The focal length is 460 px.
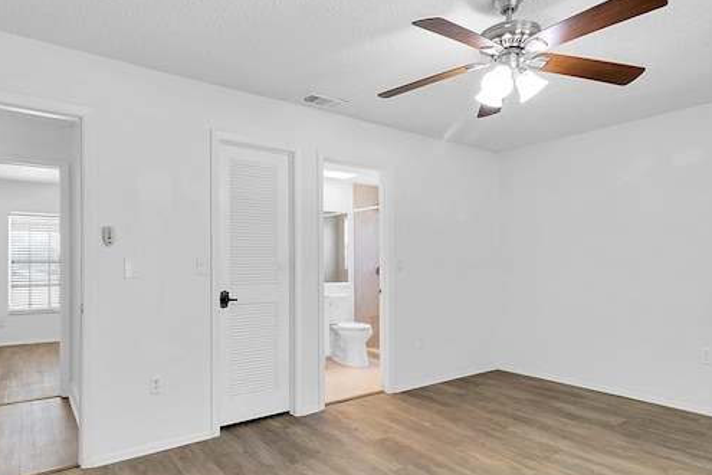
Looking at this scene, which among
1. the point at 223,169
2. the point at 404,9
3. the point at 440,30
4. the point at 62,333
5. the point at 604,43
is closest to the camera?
the point at 440,30

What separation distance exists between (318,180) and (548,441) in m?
2.51

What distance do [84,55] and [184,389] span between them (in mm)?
2138

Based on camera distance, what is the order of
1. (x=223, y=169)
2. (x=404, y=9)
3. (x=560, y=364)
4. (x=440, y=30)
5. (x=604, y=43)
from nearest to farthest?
(x=440, y=30)
(x=404, y=9)
(x=604, y=43)
(x=223, y=169)
(x=560, y=364)

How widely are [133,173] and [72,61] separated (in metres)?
0.70

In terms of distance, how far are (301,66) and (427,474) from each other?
256cm

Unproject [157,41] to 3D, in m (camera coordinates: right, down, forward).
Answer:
(-1.11, -1.09, 2.58)

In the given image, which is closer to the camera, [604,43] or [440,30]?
[440,30]

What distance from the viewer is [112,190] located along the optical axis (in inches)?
108

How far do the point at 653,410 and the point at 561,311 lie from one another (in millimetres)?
1162

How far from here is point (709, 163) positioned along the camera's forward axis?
12.6ft

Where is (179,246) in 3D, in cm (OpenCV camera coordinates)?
(-117, 6, 297)

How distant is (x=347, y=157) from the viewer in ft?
12.9

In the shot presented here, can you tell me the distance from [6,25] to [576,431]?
431 centimetres

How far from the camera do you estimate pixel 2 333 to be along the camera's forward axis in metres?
6.53

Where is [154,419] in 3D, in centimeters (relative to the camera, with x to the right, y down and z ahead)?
(-128, 116, 280)

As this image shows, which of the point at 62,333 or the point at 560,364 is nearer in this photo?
the point at 62,333

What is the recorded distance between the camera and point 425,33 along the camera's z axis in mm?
2573

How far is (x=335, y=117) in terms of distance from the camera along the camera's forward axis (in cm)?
389

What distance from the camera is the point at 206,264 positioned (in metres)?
3.08

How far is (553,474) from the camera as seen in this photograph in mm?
2633

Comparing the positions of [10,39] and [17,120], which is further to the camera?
[17,120]

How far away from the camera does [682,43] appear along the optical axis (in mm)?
2780
